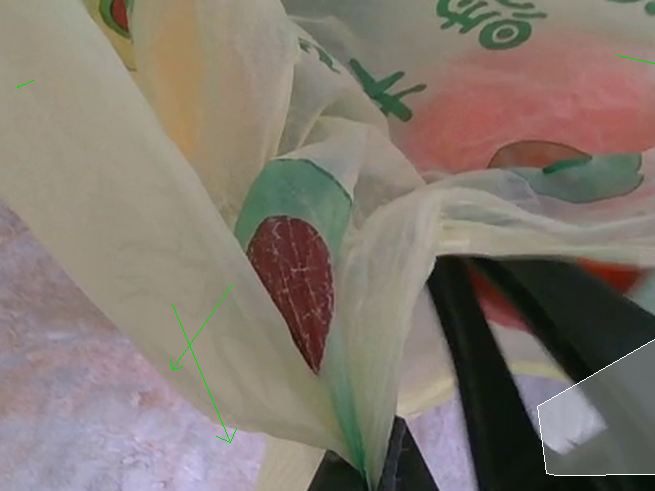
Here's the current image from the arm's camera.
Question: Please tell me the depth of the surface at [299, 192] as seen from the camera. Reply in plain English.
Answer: 11.2 centimeters.

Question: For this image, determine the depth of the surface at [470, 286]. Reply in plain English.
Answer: About 13.7 centimeters.

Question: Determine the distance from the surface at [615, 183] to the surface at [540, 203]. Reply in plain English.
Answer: Looks like 1.6 centimeters.

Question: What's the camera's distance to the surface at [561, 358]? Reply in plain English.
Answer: Roughly 10.6 centimeters from the viewpoint.

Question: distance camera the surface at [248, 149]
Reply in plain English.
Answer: About 12.6 centimeters.

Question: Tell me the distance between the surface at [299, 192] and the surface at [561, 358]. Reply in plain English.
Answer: Roughly 5.3 centimeters.

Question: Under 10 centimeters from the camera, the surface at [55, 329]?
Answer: No

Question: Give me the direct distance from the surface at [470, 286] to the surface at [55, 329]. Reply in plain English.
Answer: 16.0 centimeters or so.

